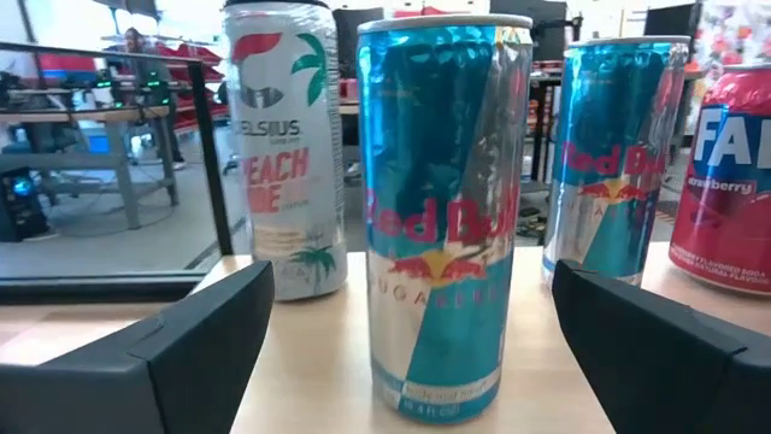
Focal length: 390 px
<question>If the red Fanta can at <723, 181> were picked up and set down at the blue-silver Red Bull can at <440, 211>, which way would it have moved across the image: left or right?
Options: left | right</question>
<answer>left</answer>
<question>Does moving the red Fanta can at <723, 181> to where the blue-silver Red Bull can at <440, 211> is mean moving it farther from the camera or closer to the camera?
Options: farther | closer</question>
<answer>closer</answer>
